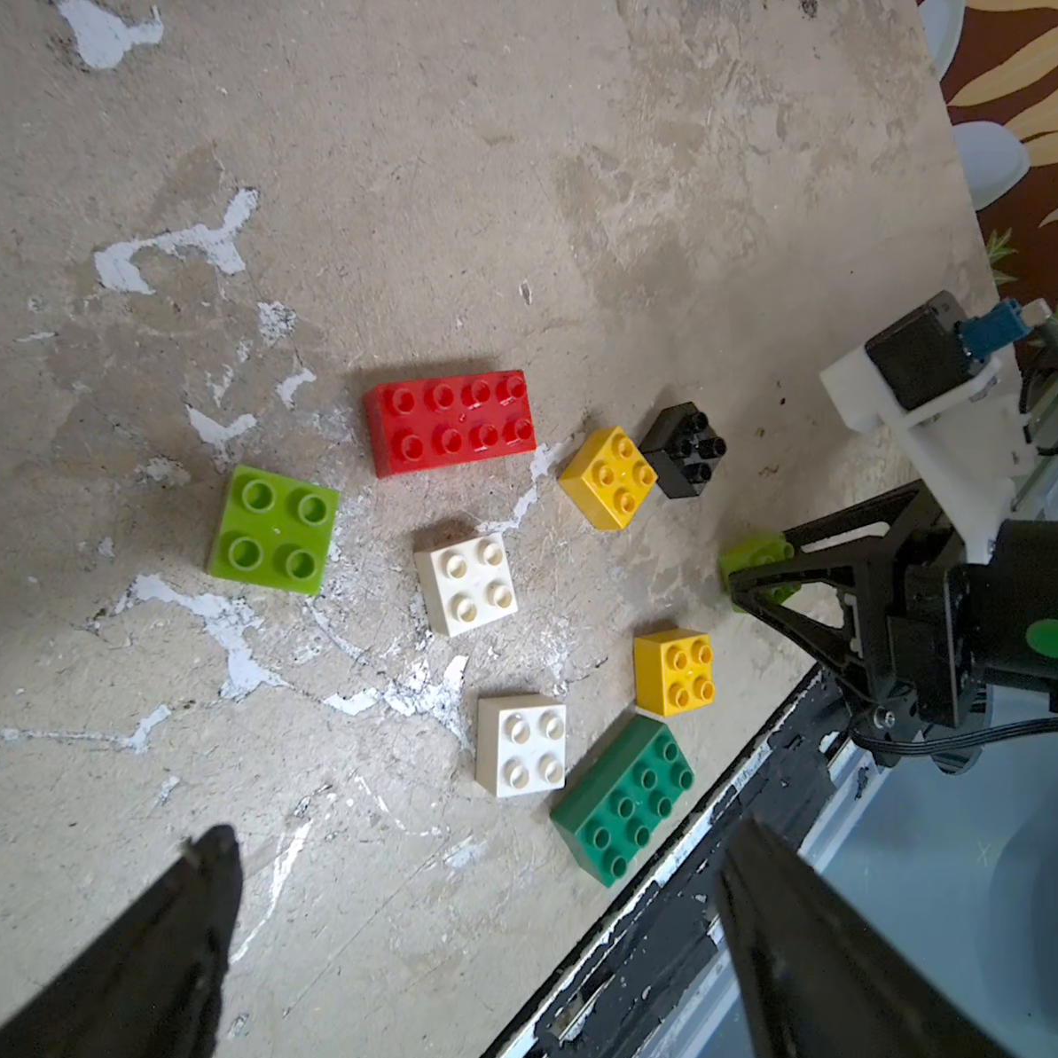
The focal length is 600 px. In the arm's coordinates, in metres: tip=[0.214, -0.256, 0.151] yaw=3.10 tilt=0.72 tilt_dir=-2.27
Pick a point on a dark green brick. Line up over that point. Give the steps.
Dark green brick: at (611, 811)
Spot straight below the gripper: (314, 697)
Error right in the picture ≈ 0.124 m
Error up in the picture ≈ -0.054 m
Picture right, in the arm's axes = (cos(yaw), sin(yaw)) = (cos(3.10), sin(3.10)) = (-0.999, 0.042)
Picture up, in the arm's axes = (-sin(yaw), cos(yaw)) = (-0.042, -0.999)
Move = error right × picture right + error up × picture up = 0.124 × (-0.999, 0.042) + (-0.054) × (-0.042, -0.999) = (-0.122, 0.059) m
New position = tip + move = (0.214, -0.256) + (-0.122, 0.059) = (0.092, -0.197) m
Distance to move = √((-0.122)² + 0.059²) = 0.136 m
Lined up before moving (within 0.02 m)? 0.136 ≥ 0.02, so no
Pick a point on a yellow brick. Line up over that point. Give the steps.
Yellow brick: at (605, 481)
Spot straight below the gripper: (314, 697)
Error right in the picture ≈ 0.118 m
Error up in the picture ≈ 0.080 m
Picture right, in the arm's axes = (cos(yaw), sin(yaw)) = (cos(3.10), sin(3.10)) = (-0.999, 0.042)
Picture up, in the arm's axes = (-sin(yaw), cos(yaw)) = (-0.042, -0.999)
Move = error right × picture right + error up × picture up = 0.118 × (-0.999, 0.042) + 0.080 × (-0.042, -0.999) = (-0.121, -0.075) m
New position = tip + move = (0.214, -0.256) + (-0.121, -0.075) = (0.093, -0.331) m
Distance to move = √((-0.121)² + (-0.075)²) = 0.142 m
Lined up before moving (within 0.02 m)? 0.142 ≥ 0.02, so no
